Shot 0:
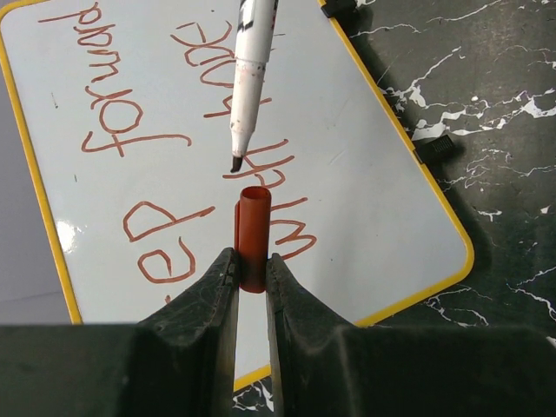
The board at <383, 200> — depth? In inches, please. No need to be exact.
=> Approx. 11 inches.
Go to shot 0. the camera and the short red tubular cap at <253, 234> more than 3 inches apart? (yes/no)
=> Yes.
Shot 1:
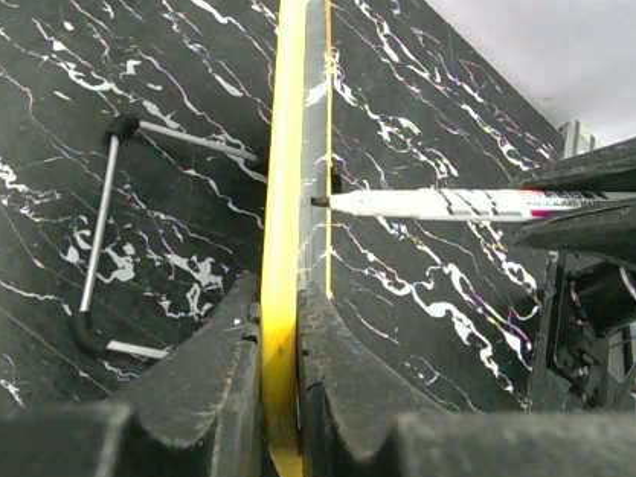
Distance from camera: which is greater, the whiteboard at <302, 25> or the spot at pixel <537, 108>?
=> The spot at pixel <537, 108>.
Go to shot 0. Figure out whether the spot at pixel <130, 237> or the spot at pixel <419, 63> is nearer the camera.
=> The spot at pixel <130, 237>.
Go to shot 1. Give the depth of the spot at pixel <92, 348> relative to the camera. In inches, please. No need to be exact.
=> Approx. 13 inches.
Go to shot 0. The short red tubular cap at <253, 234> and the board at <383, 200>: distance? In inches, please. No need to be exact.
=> Approx. 7 inches.
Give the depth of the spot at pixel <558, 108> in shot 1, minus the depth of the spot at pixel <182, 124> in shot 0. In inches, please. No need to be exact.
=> 22 inches.
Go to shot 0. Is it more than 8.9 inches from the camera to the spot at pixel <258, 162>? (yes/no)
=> Yes.
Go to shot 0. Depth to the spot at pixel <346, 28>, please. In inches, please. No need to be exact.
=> Approx. 14 inches.
